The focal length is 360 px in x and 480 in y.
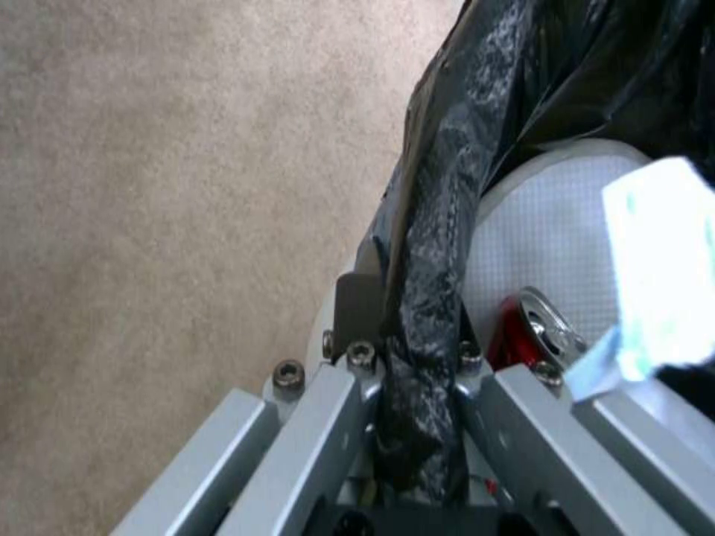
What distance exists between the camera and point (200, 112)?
0.51m

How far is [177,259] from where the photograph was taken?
1.430 feet

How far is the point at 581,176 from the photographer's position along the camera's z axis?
0.627 feet

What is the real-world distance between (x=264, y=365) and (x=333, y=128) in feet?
1.07

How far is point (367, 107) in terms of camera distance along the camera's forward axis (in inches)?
26.71

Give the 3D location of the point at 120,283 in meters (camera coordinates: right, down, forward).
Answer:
(-0.260, 0.015, 0.401)

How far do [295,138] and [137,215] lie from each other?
0.24 metres

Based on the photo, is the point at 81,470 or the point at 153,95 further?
the point at 153,95

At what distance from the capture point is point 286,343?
46.5 cm

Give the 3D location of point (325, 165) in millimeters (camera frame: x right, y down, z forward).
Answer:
(-50, -120, 586)

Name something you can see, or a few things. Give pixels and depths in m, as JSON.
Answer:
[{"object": "can", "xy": [538, 336], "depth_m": 0.176}]

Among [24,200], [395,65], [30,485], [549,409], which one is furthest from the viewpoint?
[395,65]

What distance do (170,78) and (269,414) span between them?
0.54 metres

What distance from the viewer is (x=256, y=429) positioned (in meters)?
0.08

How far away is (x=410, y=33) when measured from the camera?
2.724 ft

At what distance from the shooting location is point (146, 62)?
503mm

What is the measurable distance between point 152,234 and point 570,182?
1.407 ft

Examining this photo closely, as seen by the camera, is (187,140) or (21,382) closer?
(21,382)
